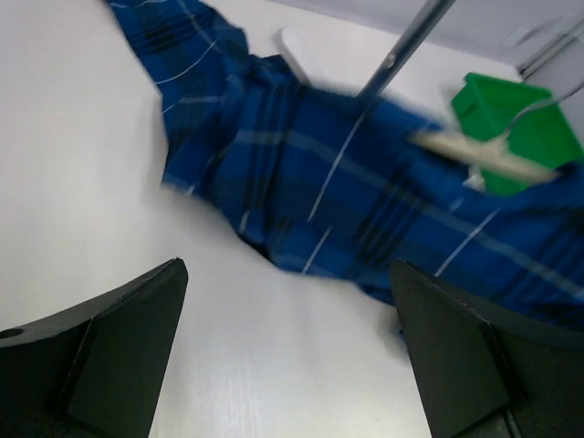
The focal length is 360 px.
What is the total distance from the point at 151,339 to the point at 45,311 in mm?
269

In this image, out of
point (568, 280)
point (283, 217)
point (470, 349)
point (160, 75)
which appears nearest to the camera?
point (470, 349)

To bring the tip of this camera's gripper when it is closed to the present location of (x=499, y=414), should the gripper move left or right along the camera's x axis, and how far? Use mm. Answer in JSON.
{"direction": "right", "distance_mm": 45}

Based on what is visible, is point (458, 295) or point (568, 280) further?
point (568, 280)

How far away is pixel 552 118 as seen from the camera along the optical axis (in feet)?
2.373

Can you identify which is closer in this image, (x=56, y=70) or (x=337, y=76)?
(x=56, y=70)

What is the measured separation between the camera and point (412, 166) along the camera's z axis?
26.4 centimetres

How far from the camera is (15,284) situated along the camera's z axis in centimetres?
31.1

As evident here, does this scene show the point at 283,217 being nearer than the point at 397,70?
Yes

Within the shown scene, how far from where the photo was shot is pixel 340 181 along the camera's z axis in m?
0.309

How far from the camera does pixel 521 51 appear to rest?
2.779 feet

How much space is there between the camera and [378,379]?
40.0 cm

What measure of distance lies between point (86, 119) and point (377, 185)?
13.05 inches

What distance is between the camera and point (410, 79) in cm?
66.7

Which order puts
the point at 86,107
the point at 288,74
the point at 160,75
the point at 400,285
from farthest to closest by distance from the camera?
the point at 288,74
the point at 160,75
the point at 86,107
the point at 400,285

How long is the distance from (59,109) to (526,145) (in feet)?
2.667

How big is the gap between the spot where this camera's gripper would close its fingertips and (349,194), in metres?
0.178

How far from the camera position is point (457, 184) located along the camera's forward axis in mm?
257

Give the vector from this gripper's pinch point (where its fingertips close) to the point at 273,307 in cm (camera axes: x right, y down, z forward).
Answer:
(-2.0, 7.4, 24.1)

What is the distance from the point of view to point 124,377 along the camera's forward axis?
0.308ft

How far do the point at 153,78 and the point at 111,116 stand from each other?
0.082m

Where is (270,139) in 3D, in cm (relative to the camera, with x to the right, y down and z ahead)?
(-2.0, -7.2, 30.8)

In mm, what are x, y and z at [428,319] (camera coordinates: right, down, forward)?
(42, 30, 109)

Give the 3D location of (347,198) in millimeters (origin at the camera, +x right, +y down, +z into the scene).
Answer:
(48, -21, 317)

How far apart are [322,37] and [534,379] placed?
660 mm

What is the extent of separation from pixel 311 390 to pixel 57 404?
13.29 inches

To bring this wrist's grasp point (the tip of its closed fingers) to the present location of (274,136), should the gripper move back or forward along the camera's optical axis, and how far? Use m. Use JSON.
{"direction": "forward", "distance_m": 0.157}
